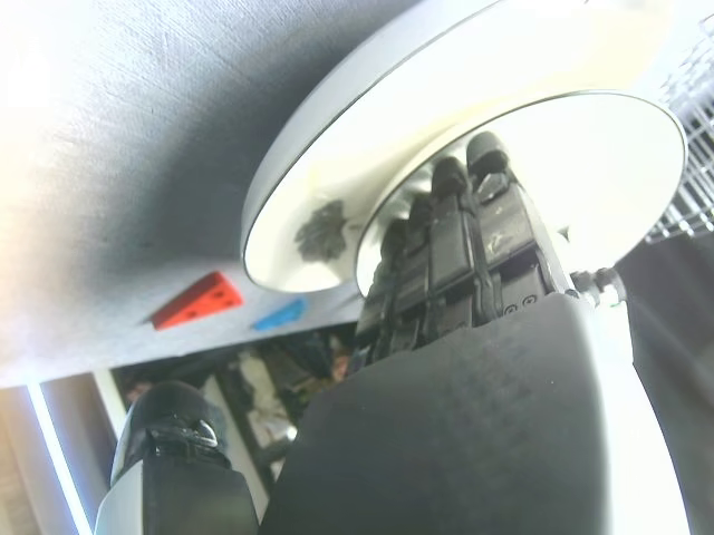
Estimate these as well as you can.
What depth does the camera see the point at (129, 222) at?
A. 267 mm B. 126 mm C. 60 mm D. 564 mm
Answer: B
What depth does the camera see the point at (177, 214) at?
A. 83 mm B. 136 mm
Answer: B
What depth does the camera see the point at (135, 115) at?
A. 41 mm B. 91 mm C. 61 mm D. 28 mm
Answer: B
What depth does the camera see the point at (31, 69) at?
A. 285 mm B. 34 mm C. 141 mm D. 70 mm
Answer: D
What depth does the camera see the point at (261, 376) at?
A. 4129 mm B. 2168 mm
Answer: B
What depth does the camera see the point at (215, 123) at?
A. 66 mm B. 171 mm C. 106 mm D. 41 mm
Answer: C
Find the depth of the point at (296, 37).
A. 22 mm B. 94 mm C. 45 mm
Answer: B
